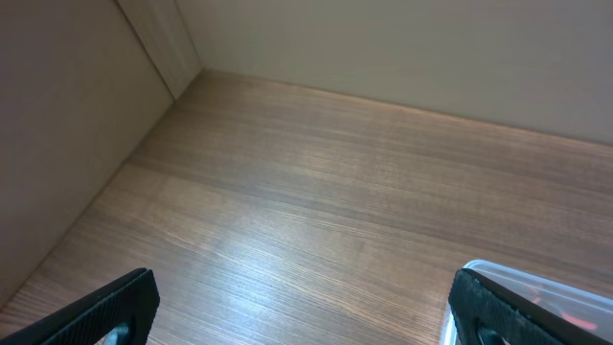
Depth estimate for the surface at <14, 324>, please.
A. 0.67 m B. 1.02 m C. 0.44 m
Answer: C
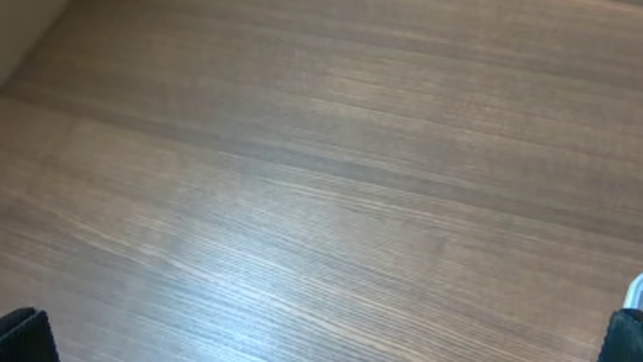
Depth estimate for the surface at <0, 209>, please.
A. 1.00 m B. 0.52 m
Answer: B
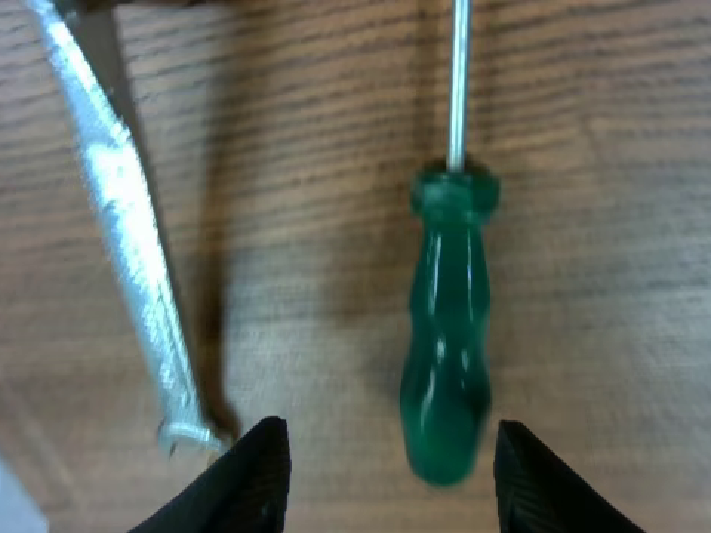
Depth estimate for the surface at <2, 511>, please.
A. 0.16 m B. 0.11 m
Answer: A
